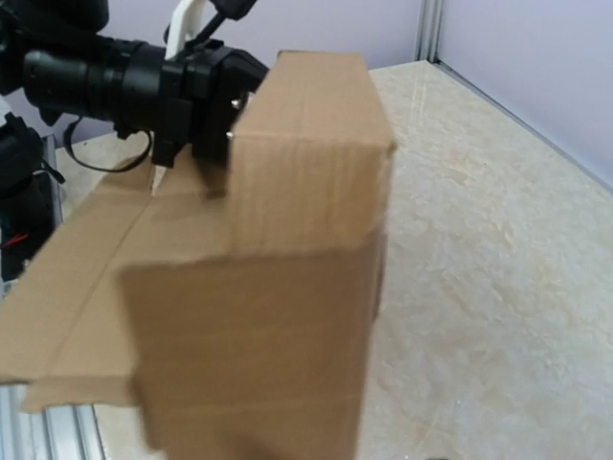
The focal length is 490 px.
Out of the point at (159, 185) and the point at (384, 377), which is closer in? The point at (159, 185).
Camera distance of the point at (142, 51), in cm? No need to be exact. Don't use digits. Twenty-nine centimetres.
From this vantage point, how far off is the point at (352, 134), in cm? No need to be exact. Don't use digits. Fourteen centimetres.
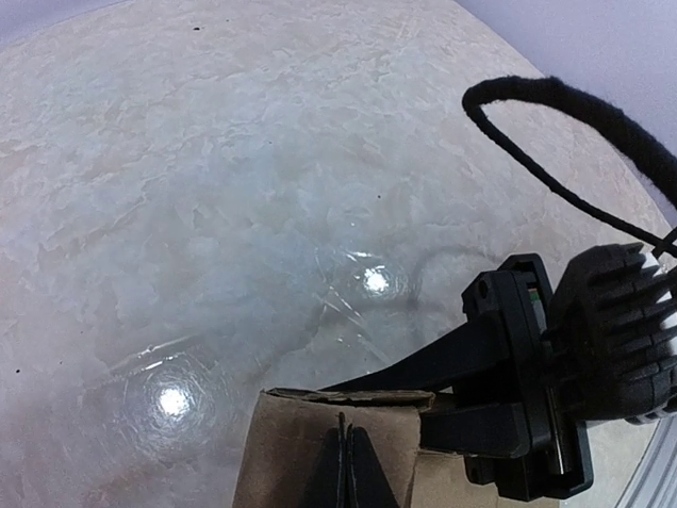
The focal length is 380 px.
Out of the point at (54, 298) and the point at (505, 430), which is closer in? The point at (505, 430).
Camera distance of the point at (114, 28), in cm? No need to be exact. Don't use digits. Thirty centimetres.
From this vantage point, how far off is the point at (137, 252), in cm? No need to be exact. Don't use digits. Twenty-one centimetres.
